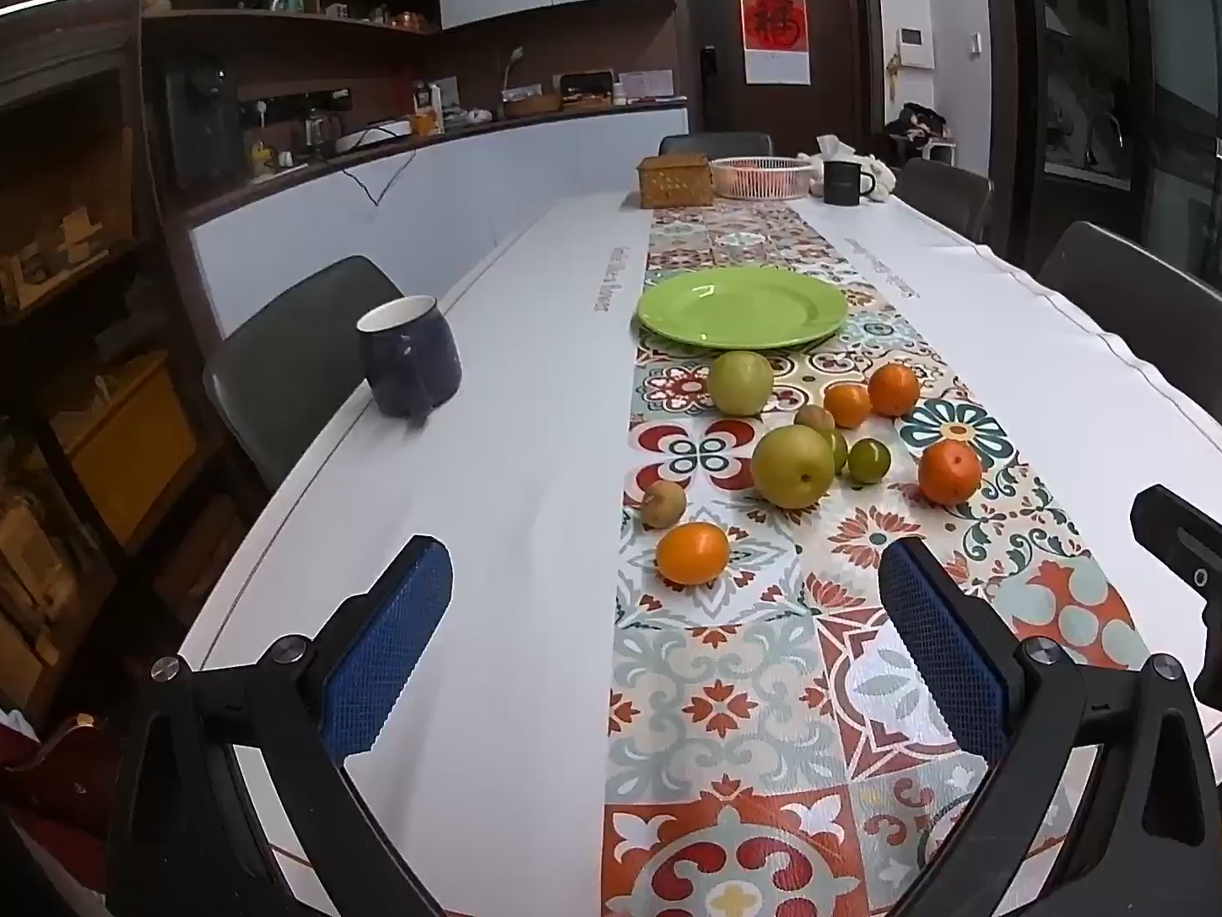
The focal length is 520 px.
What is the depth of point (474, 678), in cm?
21.3
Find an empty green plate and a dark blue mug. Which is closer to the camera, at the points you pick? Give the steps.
Empty green plate: at (743, 308), depth ≈ 54.9 cm
Dark blue mug: at (410, 355), depth ≈ 37.6 cm
Comparison: 37.6 < 54.9
Answer: dark blue mug
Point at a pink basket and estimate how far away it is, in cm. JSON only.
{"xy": [760, 175], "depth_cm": 107.0}
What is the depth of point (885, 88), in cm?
203.0
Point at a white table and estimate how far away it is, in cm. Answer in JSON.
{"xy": [503, 496], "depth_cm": 32.9}
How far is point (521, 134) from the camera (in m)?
1.930
